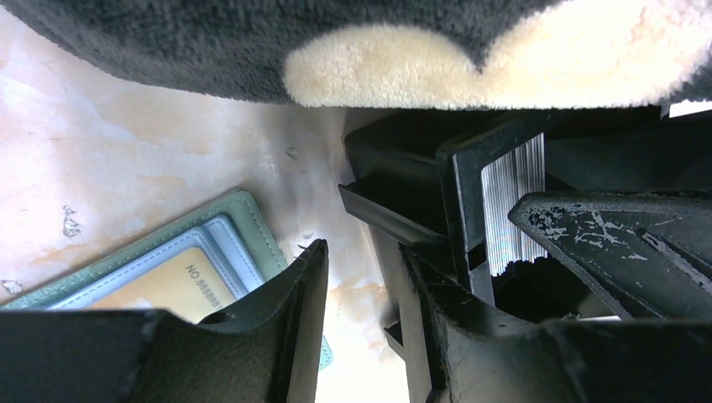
more distant of the point at (232, 235) / the point at (233, 36): the point at (232, 235)
more distant of the point at (172, 118) / the point at (185, 58): the point at (172, 118)
more distant of the point at (277, 171) / the point at (413, 295): the point at (277, 171)
viewer distance to the point at (558, 97): 8.2 centimetres
direct distance the point at (172, 118)–the point at (232, 235): 4.6 centimetres
3D distance between the point at (185, 58) and the point at (277, 171): 8.6 centimetres
